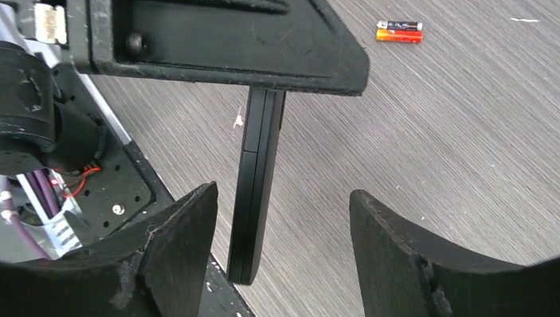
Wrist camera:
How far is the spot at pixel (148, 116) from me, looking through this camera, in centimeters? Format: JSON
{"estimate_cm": 36.9}

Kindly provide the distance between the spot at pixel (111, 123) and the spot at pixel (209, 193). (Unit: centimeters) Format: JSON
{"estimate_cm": 28.9}

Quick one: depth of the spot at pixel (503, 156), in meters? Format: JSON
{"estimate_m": 0.301}

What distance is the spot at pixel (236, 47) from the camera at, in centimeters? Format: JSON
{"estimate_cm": 10.5}

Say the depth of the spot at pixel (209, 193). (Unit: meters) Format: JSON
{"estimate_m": 0.135}

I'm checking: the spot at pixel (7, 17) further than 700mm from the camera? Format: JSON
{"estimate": false}

